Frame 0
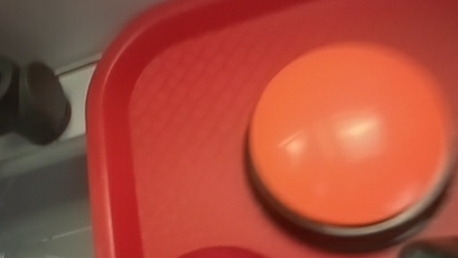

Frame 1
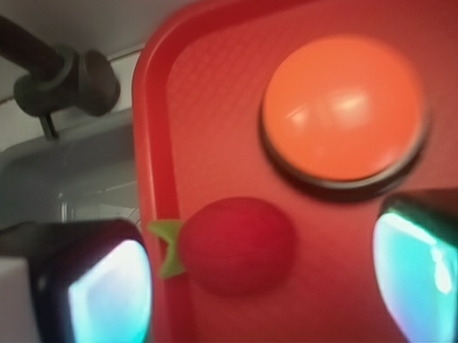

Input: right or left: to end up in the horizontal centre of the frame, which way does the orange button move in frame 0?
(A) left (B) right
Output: A
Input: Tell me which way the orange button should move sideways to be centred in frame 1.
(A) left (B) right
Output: A
